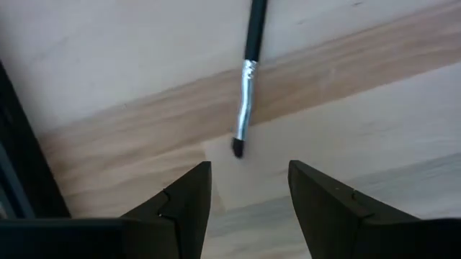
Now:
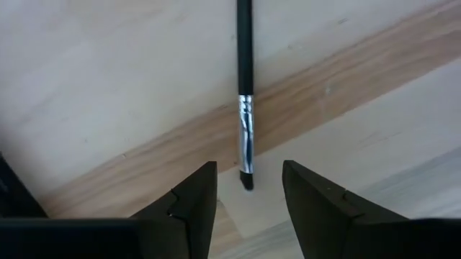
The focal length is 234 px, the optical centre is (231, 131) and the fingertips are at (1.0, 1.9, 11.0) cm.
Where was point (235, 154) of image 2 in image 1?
[230, 121]
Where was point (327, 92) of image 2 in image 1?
[331, 73]
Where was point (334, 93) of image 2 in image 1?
[338, 74]
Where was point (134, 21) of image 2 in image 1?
out of view
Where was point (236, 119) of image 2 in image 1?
[238, 84]
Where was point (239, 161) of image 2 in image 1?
[234, 128]
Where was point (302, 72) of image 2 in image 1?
[310, 49]
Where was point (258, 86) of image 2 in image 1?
[264, 56]
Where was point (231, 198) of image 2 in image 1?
[220, 164]
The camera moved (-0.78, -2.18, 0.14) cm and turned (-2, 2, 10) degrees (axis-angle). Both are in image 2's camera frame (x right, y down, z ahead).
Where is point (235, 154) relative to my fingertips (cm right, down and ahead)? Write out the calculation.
In image 1: (230, 121)
Lens distortion: small
With the camera's turn undone = (230, 121) rotated by (2, -2, -10) degrees = (219, 114)
Parallax in y = 114 − 154 = -40 px
Pixels from centre = 114 − 131 = -17 px
Depth = (focal length × move down − pixels from centre × move ahead) ÷ parallax = (234 × (-2.18) − (-17) × 0.14) ÷ (-40) = (-510.12 − (-2.38)) ÷ (-40) = -507.74 ÷ (-40) = 12.7 cm
Right of the camera = (x − centre x) × depth ÷ focal length = (235 − 231) × 12.7 ÷ 234 = 0.2 cm
Down from the camera = (y − centre y) × depth ÷ focal length = (154 − 131) × 12.7 ÷ 234 = 1.2 cm
From the fingertips = (right, down, depth) − fingertips = (0.2, 1.2, 12.7) − (1.0, 1.9, 11.0) = (-0.8, -0.7, 1.7) cm
Would closing now pinch that exact spot? no
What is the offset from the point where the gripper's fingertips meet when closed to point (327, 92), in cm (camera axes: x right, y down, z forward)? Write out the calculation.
In image 1: (331, 73)
Lens distortion: small
With the camera's turn undone = (331, 73) rotated by (2, -2, -10) degrees = (310, 49)
Parallax in y = 49 − 92 = -43 px
Pixels from centre = 49 − 131 = -82 px
Depth = (focal length × move down − pixels from centre × move ahead) ÷ parallax = (234 × (-2.18) − (-82) × 0.14) ÷ (-43) = (-510.12 − (-11.48)) ÷ (-43) = -498.64 ÷ (-43) = 11.6 cm
Right of the camera = (x − centre x) × depth ÷ focal length = (327 − 231) × 11.6 ÷ 234 = 4.8 cm
Down from the camera = (y − centre y) × depth ÷ focal length = (92 − 131) × 11.6 ÷ 234 = -1.9 cm
From the fingertips = (right, down, depth) − fingertips = (4.8, -1.9, 11.6) − (1.0, 1.9, 11.0) = (3.8, -3.8, 0.6) cm
Would closing now pinch that exact spot? no
